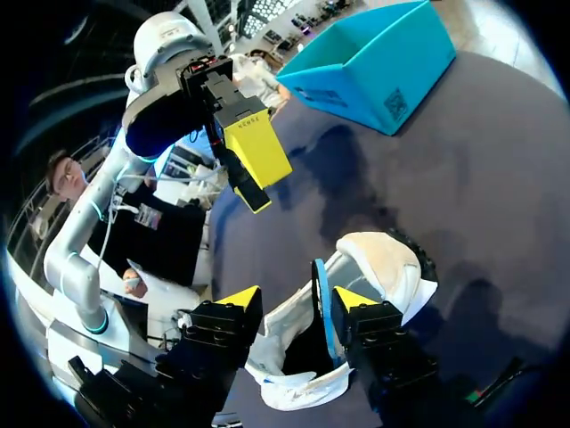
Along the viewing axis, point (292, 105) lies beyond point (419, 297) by 18.5 inches.
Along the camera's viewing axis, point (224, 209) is 28.4 inches out.
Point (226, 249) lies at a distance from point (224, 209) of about 8.3 inches.
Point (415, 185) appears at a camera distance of 8.1 inches.
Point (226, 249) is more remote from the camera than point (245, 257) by 4.5 inches.
